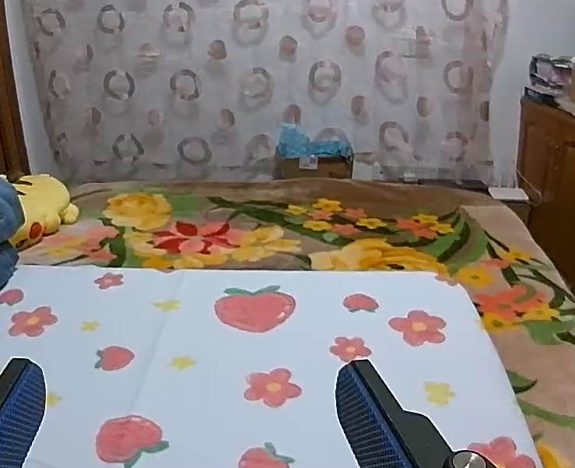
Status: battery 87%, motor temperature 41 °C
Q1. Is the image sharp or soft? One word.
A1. Soft

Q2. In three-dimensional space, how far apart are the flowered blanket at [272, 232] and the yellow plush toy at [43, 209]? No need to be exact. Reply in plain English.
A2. The actual distance between the flowered blanket at [272, 232] and the yellow plush toy at [43, 209] is close to 0.6 meters.

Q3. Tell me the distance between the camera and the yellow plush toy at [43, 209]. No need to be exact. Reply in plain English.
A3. The yellow plush toy at [43, 209] is at a depth of 1.1 meters.

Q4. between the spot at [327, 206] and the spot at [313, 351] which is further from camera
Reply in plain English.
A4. Looking at the spot at [327, 206] and the spot at [313, 351], the one further back is the spot at [327, 206].

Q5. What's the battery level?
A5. It's at 87%.

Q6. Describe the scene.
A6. A white surface printed with strawberries and flowers fills the foreground, with dark ridged gripper fingers at the bottom edge. Behind it is a tan floral covering, with part of a yellow plush toy at the left. A pale curtain with a ring pattern hangs at the back, and a brown wooden cabinet stands at the right.

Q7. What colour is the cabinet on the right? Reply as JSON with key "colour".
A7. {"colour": "brown"}

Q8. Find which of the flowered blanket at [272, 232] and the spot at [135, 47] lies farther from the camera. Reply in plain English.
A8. Comparing how far the flowered blanket at [272, 232] and the spot at [135, 47] are from the camera, the farther is the spot at [135, 47].

